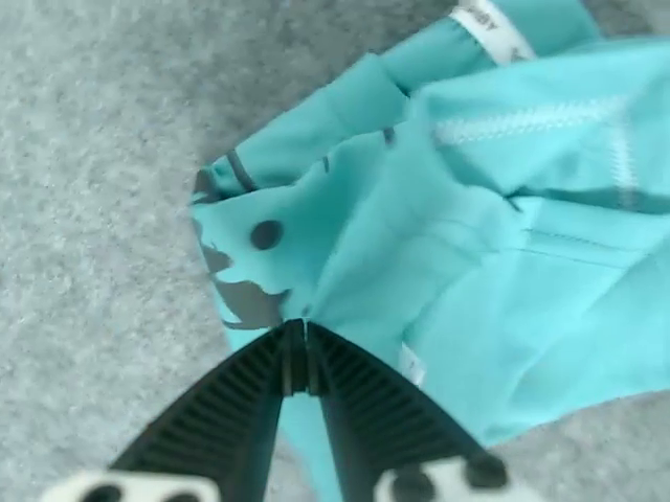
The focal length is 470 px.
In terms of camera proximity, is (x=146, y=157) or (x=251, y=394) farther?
(x=146, y=157)

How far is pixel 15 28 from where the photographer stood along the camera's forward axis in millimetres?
178

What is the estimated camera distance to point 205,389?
98 mm

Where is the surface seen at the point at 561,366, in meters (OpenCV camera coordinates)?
(0.082, 0.041, 0.170)

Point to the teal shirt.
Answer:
(491,241)

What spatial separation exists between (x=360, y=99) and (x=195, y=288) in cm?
9.9

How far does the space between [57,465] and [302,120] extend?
0.189 metres

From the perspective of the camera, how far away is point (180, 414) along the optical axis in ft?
0.299

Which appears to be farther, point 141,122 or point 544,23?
point 141,122

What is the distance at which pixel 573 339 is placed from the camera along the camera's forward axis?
0.555 feet

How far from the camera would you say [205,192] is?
17.4 centimetres

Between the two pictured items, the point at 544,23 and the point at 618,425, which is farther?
the point at 618,425

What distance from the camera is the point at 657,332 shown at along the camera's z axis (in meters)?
0.170

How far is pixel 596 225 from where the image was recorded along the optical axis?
0.157 metres

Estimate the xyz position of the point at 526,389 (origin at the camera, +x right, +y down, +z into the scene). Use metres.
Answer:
(0.069, 0.049, 0.169)

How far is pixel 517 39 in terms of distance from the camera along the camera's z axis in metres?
0.151

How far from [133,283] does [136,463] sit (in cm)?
12.9
